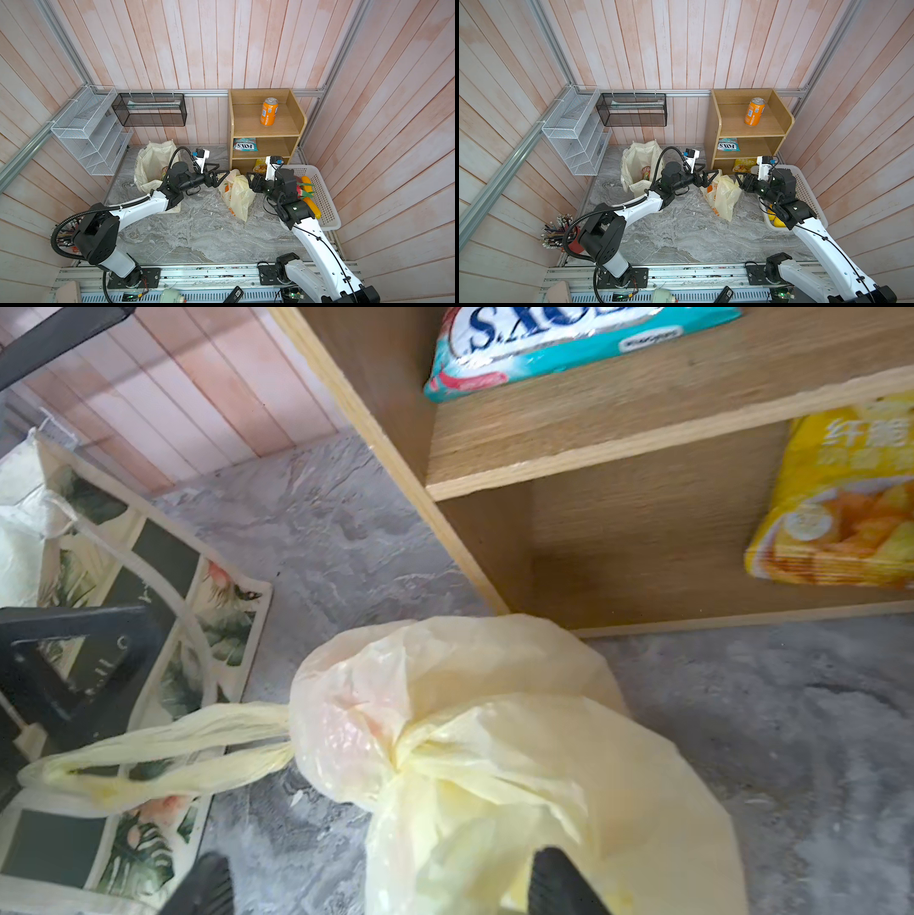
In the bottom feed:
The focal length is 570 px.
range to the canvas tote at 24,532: 438 mm
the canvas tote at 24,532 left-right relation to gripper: left
